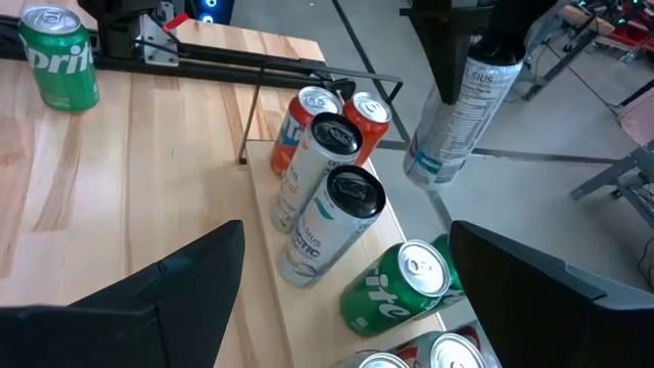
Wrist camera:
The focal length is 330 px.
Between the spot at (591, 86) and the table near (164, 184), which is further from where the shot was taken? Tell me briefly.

The spot at (591, 86) sits farther back.

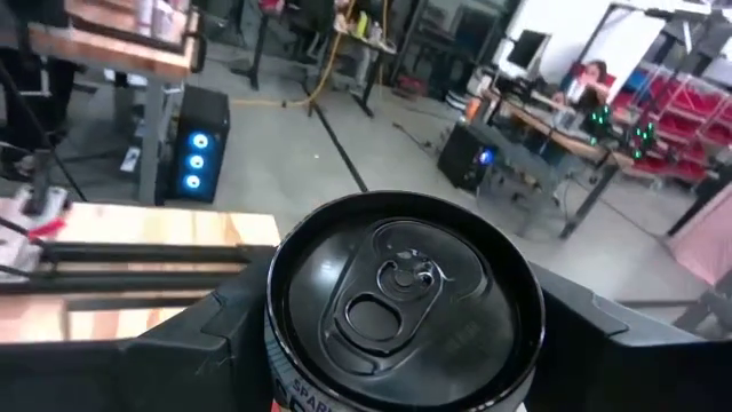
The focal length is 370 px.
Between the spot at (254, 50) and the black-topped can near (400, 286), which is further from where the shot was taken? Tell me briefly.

The spot at (254, 50) sits farther back.

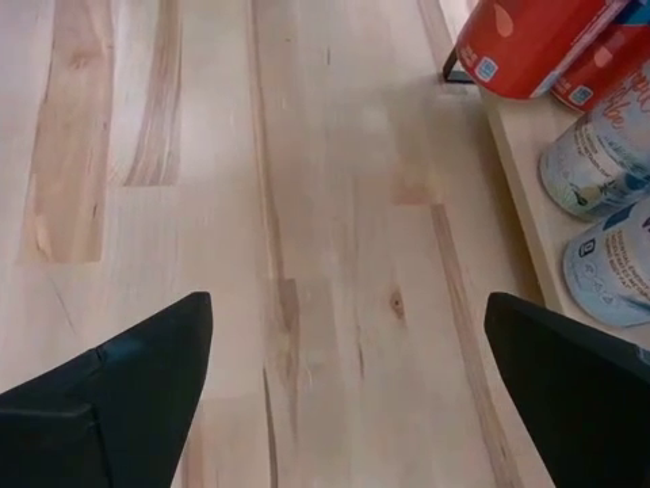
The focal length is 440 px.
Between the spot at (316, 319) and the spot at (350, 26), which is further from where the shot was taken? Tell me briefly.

The spot at (350, 26) sits farther back.

